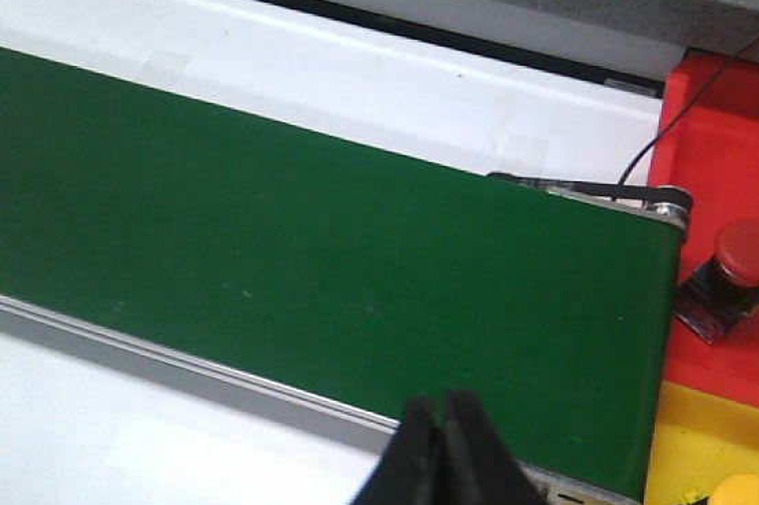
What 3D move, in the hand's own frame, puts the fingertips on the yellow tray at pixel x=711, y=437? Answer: right by 14.6 centimetres, down by 14.8 centimetres, forward by 21.8 centimetres
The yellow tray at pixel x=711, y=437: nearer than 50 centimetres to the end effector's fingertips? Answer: yep
